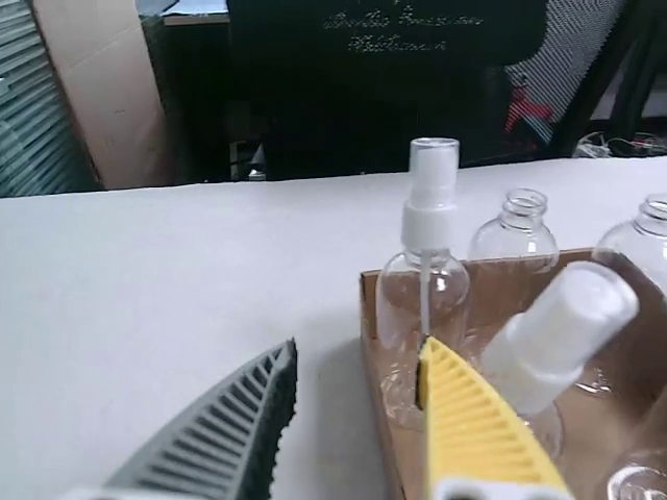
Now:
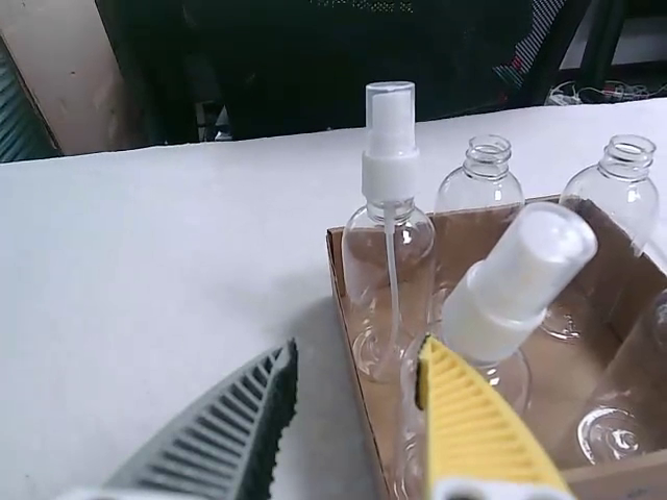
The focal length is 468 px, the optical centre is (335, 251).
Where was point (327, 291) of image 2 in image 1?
[355, 332]
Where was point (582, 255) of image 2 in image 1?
[622, 315]
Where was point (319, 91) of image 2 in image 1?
[352, 136]
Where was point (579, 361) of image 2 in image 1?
[613, 418]
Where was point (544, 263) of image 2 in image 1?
[584, 320]
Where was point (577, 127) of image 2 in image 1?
[609, 180]
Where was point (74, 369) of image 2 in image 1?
[109, 397]
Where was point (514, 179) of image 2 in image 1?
[548, 232]
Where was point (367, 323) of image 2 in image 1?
[395, 367]
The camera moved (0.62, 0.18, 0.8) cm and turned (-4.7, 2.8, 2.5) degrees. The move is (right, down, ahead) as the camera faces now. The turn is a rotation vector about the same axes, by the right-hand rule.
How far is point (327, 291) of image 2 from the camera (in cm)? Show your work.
In image 1: (355, 332)
Lens distortion: small
Corrected for the turn = (355, 332) rotated by (4.7, -2.8, -2.5) degrees = (335, 292)
Shift in x = 335 − 327 = 8 px, too small to triangulate
Depth ≈ 31.6 cm
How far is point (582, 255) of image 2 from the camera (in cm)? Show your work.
In image 1: (622, 315)
Lens distortion: small
Corrected for the turn = (622, 315) rotated by (4.7, -2.8, -2.5) degrees = (591, 263)
Shift in x = 591 − 582 = 9 px, too small to triangulate
Depth ≈ 10.9 cm
